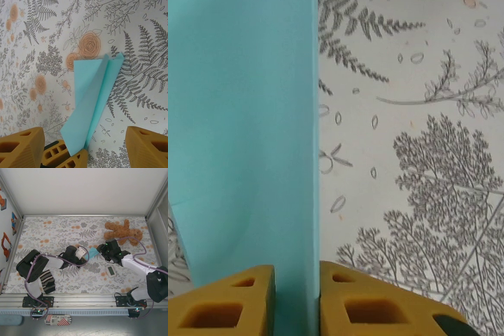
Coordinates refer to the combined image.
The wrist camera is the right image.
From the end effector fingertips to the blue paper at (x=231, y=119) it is 5 centimetres.
